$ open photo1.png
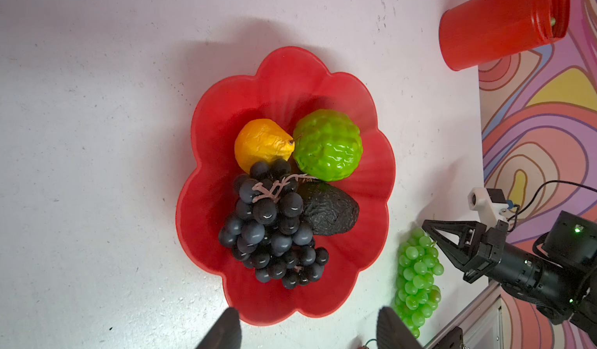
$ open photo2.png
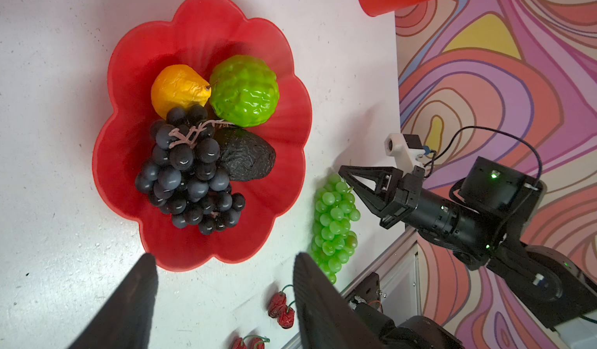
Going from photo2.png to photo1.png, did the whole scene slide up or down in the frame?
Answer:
down
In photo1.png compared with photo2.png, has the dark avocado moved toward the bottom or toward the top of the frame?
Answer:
toward the bottom
